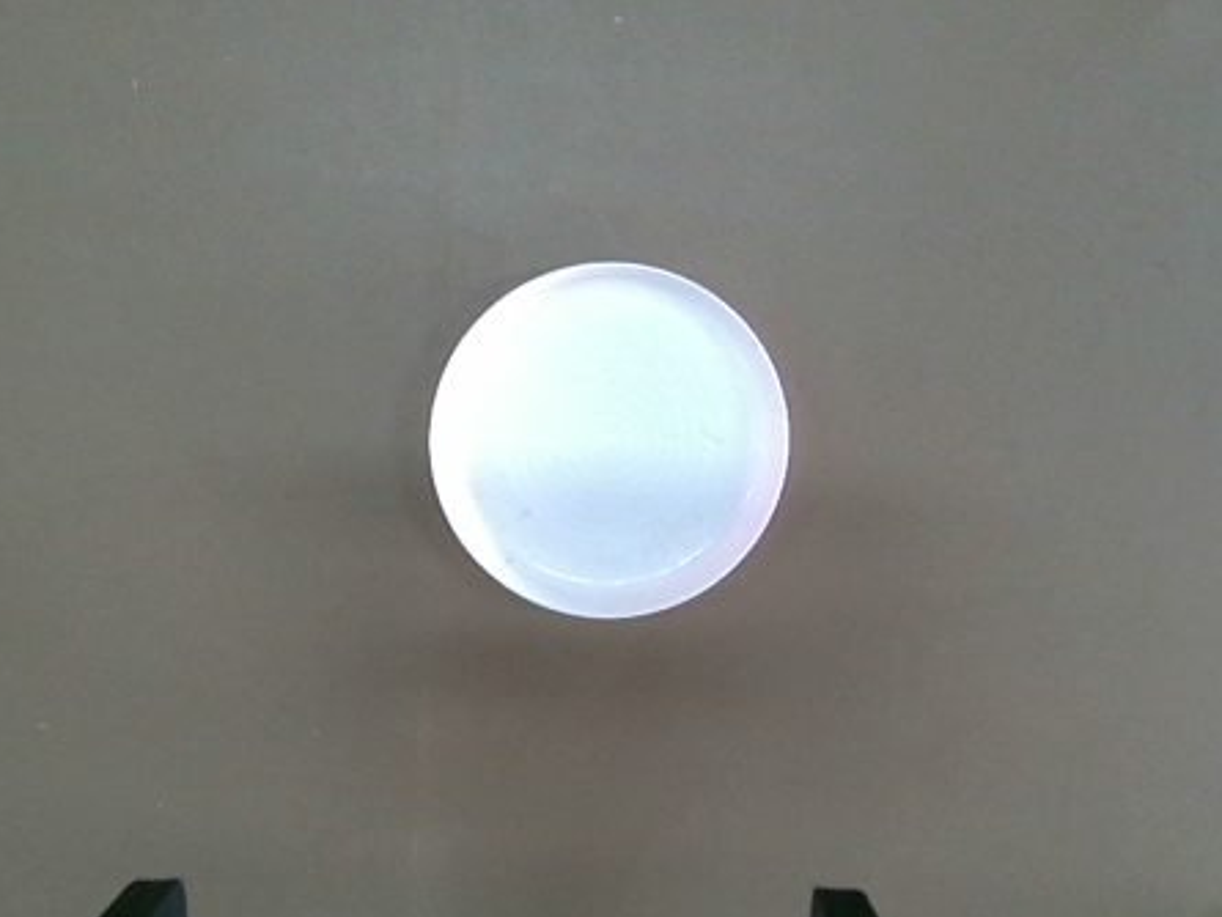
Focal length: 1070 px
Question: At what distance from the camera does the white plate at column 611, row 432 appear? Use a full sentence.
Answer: Seen from the camera, the white plate at column 611, row 432 lies at a depth of 56cm.

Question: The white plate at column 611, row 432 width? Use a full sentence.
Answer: The width of the white plate at column 611, row 432 is 19cm.

